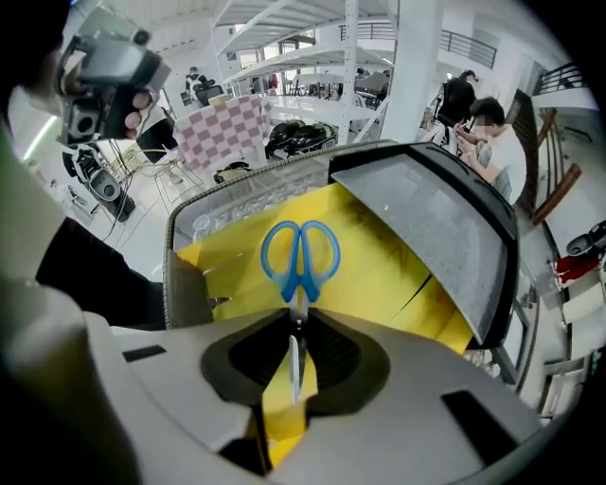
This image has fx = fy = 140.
> Of the two, the spot at pixel 179,247 and the spot at pixel 297,216, which one is farther back?
(1) the spot at pixel 297,216
(2) the spot at pixel 179,247
2
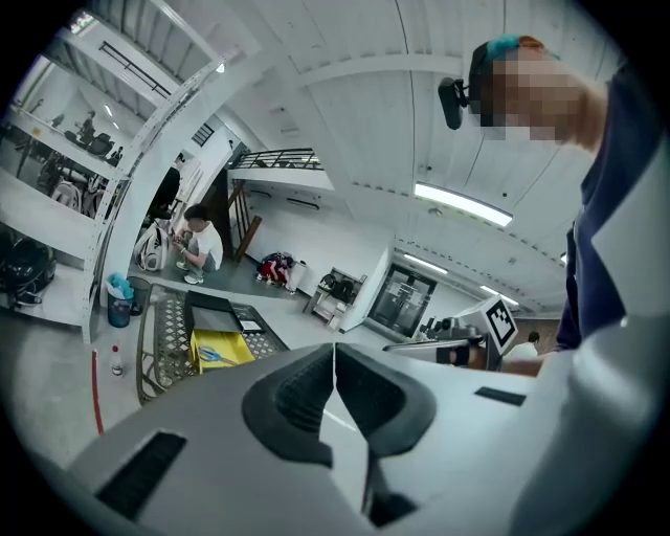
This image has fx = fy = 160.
> Of the two, the spot at pixel 431,196 and the scissors at 215,353, which one is farther back?
(1) the spot at pixel 431,196
(2) the scissors at 215,353
1
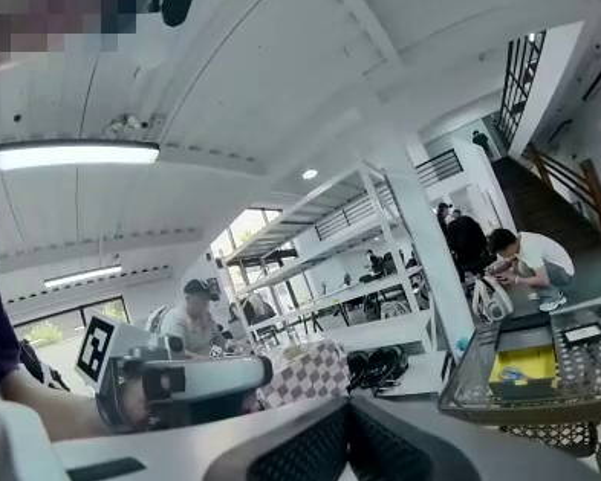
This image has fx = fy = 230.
> Of the two, the yellow box at 528,364 and the spot at pixel 309,385, which one is farther back?
(1) the yellow box at 528,364
(2) the spot at pixel 309,385
2
